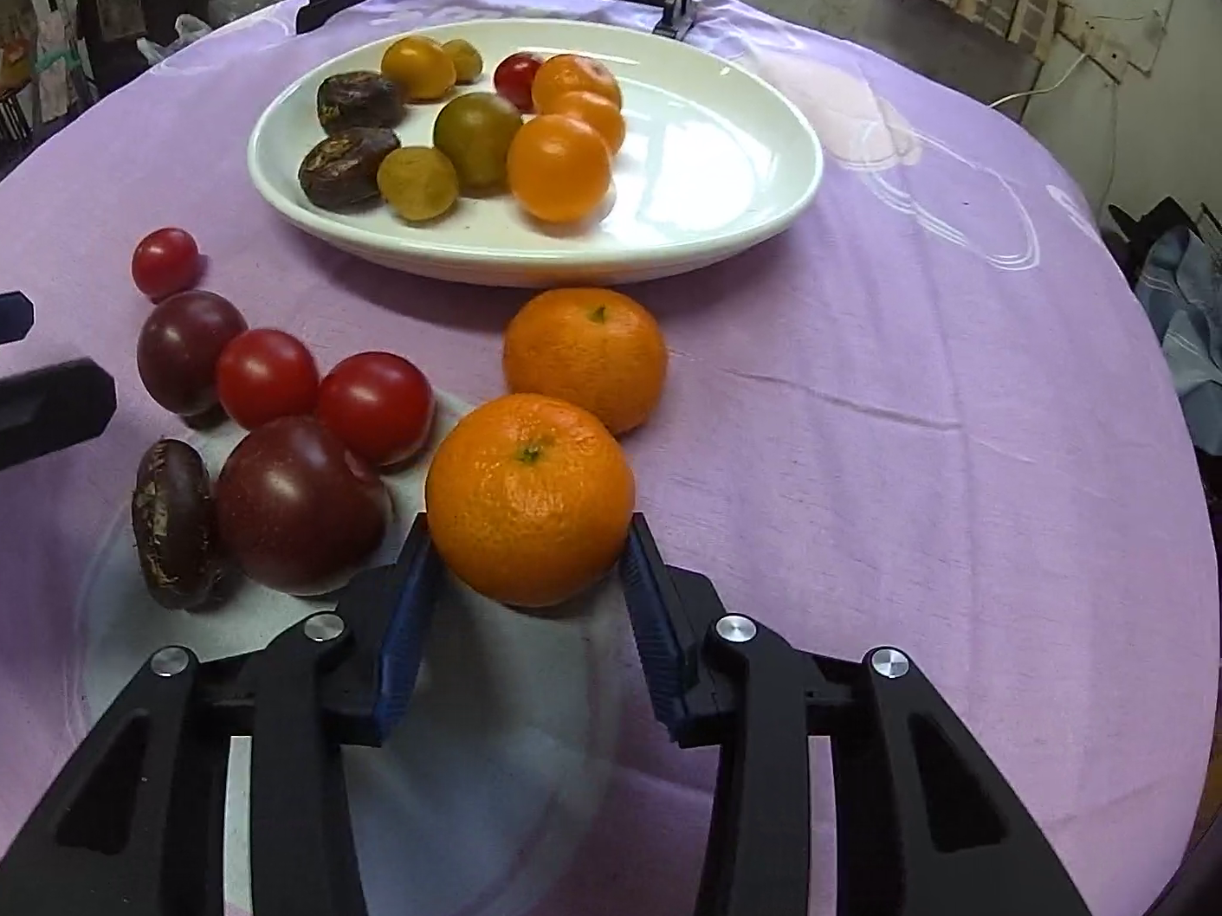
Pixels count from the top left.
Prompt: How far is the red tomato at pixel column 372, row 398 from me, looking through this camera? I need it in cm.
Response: 12.4 cm

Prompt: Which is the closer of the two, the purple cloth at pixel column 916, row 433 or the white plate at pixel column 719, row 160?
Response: the purple cloth

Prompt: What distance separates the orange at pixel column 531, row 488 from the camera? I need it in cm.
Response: 9.9 cm

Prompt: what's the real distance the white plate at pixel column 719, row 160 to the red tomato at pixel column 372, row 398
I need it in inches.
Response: 7.7 in

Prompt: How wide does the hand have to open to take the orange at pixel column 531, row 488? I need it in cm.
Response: 4.2 cm

